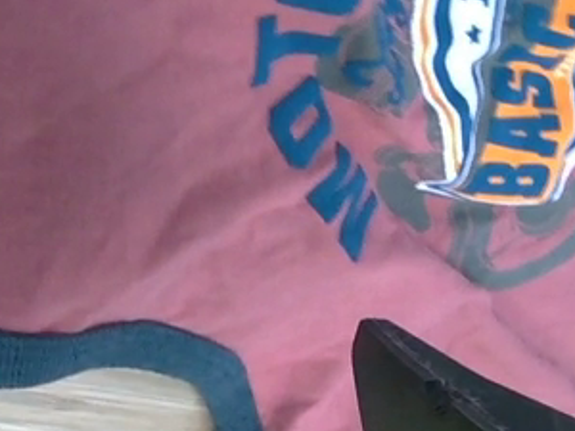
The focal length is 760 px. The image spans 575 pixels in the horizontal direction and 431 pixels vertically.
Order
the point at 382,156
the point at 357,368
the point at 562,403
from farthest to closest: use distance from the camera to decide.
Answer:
the point at 562,403
the point at 382,156
the point at 357,368

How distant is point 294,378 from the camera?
0.276 metres

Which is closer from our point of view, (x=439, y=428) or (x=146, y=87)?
(x=439, y=428)

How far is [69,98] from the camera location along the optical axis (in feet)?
0.536

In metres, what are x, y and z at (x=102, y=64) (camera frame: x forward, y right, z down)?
(0.165, -0.041, -0.034)

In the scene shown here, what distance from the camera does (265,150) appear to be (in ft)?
0.663

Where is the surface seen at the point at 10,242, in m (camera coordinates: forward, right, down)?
(0.164, -0.063, 0.006)

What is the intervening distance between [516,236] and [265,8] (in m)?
0.170

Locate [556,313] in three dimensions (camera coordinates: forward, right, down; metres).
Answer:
(0.357, 0.120, 0.045)

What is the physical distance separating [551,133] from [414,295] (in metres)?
0.076

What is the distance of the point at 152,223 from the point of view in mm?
182

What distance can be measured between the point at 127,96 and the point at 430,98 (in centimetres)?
11.1

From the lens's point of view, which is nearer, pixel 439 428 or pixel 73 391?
pixel 439 428

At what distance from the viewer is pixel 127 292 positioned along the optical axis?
184 millimetres

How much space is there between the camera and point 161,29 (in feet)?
0.566

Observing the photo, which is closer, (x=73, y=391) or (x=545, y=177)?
(x=73, y=391)

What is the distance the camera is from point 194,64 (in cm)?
18.2

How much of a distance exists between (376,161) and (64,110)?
0.113m

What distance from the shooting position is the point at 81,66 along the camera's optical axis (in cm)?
16.2

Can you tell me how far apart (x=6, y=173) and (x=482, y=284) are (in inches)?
8.29

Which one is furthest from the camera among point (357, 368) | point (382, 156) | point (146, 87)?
point (382, 156)

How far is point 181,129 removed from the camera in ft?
0.602

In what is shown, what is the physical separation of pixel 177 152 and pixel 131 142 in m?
0.014
